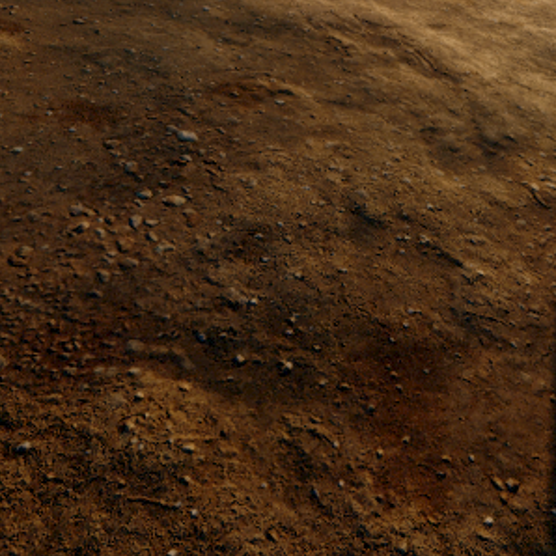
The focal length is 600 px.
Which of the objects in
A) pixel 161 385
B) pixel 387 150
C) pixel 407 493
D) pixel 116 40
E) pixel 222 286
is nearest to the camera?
pixel 407 493

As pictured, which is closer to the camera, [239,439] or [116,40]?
[239,439]

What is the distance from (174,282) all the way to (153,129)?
199 centimetres

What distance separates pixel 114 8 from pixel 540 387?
6.60m

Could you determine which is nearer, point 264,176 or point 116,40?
point 264,176

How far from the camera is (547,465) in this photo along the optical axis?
377 centimetres

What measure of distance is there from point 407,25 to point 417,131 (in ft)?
9.83

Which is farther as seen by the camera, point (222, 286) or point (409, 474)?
point (222, 286)

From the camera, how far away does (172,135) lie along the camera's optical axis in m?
5.80

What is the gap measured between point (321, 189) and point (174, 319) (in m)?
1.93

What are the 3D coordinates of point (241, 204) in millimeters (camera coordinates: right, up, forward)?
(-284, 649, 5193)

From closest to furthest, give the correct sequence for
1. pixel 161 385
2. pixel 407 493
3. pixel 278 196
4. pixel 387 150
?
pixel 407 493
pixel 161 385
pixel 278 196
pixel 387 150

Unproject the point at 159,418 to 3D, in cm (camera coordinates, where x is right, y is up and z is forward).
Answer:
(-65, -79, 378)

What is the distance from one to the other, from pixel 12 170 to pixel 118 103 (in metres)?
1.31

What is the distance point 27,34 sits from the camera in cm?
678

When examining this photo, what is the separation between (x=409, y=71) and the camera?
7.43 meters

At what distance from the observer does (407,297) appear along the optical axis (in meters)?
4.69

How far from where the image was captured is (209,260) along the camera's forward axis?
4716 mm

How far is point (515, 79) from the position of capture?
7789 millimetres

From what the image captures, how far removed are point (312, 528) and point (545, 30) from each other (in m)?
9.25

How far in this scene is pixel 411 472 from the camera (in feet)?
12.1

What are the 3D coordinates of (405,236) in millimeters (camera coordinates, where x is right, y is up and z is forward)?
(1146, 380, 5198)

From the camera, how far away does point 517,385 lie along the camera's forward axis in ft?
13.8
